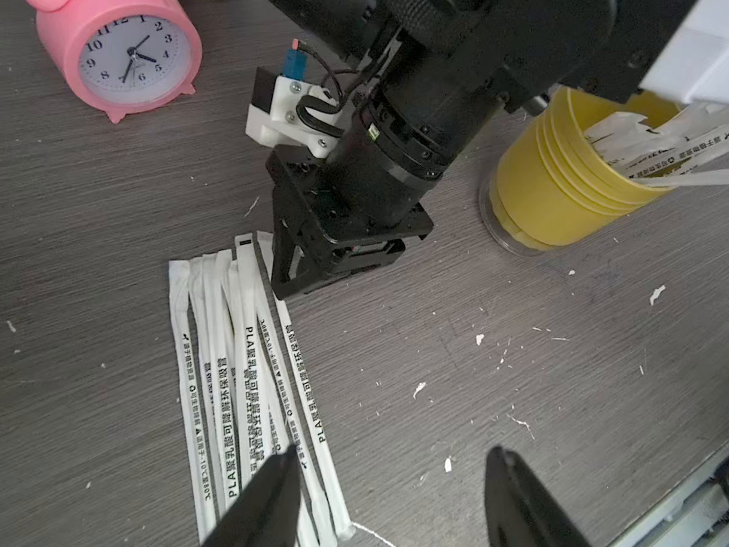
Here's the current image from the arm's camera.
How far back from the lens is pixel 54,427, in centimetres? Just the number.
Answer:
29.1
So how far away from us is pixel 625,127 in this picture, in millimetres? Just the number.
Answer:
316
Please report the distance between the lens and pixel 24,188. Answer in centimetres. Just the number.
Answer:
32.9
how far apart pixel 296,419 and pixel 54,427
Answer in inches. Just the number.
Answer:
6.4
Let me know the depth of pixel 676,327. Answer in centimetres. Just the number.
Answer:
43.5
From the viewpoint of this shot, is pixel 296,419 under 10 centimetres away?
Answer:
no
